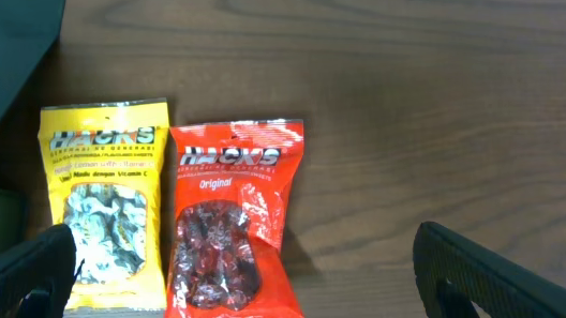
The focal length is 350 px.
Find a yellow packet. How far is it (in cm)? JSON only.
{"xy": [103, 139], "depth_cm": 29.9}
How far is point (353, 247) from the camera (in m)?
0.288
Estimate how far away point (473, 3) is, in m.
0.350
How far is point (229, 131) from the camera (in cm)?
29.5
